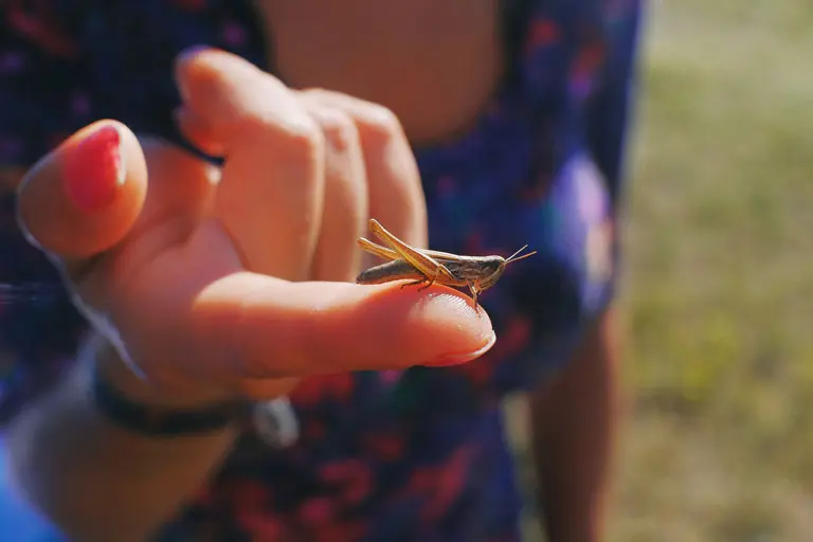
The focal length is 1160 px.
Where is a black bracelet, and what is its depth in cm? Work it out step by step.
Position in the image: (164, 416)
Edges: (94, 403), (247, 418)
Size in the image = √((247 - 94)² + (418 - 403)²) = 154 px
Actual size ≈ 5.2 cm
Depth = focal length · actual size / size in the image = 1160 · 5.2 / 154 = 39.2 cm
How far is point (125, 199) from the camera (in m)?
0.32
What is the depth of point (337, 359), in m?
0.31
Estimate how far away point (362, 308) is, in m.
0.31
